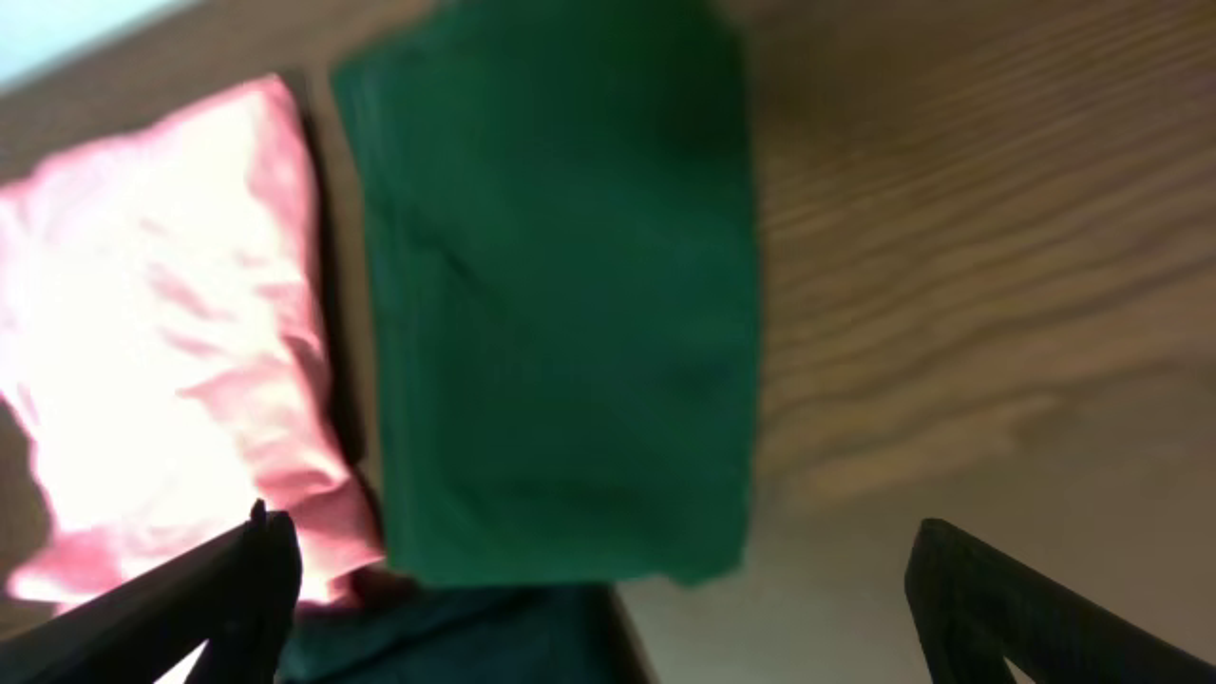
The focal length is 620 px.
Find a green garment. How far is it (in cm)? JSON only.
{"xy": [546, 113], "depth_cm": 25.9}
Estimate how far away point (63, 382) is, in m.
0.30
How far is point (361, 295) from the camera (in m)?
0.29
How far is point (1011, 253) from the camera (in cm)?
24.4
